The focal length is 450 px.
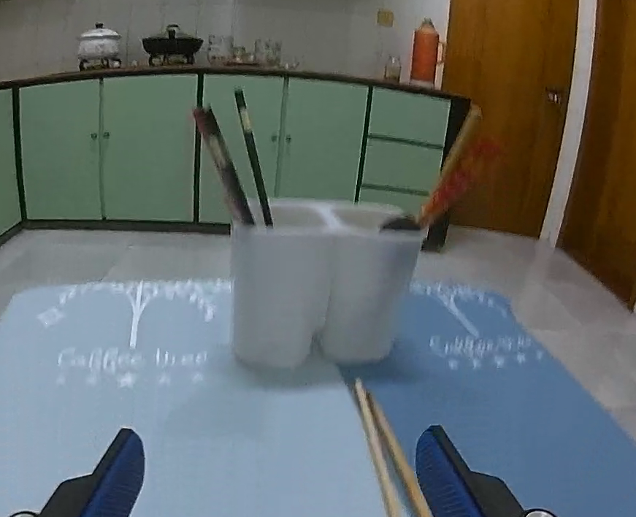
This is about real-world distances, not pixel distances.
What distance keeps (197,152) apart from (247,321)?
5.662 ft

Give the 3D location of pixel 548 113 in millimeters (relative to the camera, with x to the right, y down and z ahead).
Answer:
(1458, -948, 2469)

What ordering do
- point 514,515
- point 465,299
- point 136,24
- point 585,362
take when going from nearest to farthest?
1. point 514,515
2. point 465,299
3. point 585,362
4. point 136,24

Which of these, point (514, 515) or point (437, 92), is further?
point (437, 92)

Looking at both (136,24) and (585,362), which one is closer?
(585,362)

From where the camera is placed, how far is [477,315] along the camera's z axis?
0.492m

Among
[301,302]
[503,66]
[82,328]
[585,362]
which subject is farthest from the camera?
[503,66]

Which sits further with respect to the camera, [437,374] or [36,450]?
[437,374]

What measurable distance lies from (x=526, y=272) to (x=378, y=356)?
2049 mm

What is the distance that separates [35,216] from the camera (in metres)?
1.946

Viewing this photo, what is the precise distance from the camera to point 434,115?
6.277 ft

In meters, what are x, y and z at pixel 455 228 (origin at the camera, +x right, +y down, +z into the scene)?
(0.837, -0.197, 2.646)

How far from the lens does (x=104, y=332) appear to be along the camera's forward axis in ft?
1.216

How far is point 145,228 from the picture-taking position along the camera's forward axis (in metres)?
2.038

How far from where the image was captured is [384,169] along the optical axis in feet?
6.567

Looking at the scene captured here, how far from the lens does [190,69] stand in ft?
5.799

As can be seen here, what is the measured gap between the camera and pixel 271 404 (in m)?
0.318

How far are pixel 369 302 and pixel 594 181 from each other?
280.7cm

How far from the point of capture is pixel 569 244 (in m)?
2.647

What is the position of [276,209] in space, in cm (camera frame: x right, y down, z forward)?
(-3.4, -4.1, 37.2)

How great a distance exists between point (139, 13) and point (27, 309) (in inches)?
91.40

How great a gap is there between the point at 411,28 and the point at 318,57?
0.556 metres

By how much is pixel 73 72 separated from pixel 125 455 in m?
2.166
